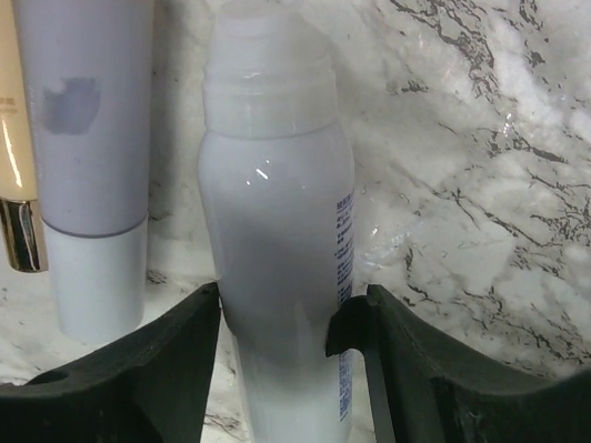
[request] I need to know if the surface at (587, 69) is closer than 300 mm to the camera.
[reply] Yes.
[request] Distance of the surface at (402, 388) from the lens?
[reply] 86 mm.
[request] Tell me the distance from the viewpoint to the surface at (324, 248).
[reply] 116 mm.
[request] Quick one: depth of the surface at (577, 240)?
[reply] 158 mm.
[request] Say which is more distant from the camera: the surface at (454, 71) or the surface at (333, 412).
[reply] The surface at (333, 412).
[request] Depth reading at the surface at (373, 157)?
[reply] 145 mm.
